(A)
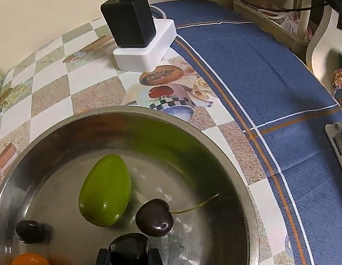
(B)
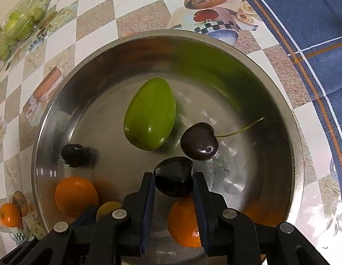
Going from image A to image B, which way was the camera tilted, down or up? Down.
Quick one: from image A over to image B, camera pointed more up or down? Down.
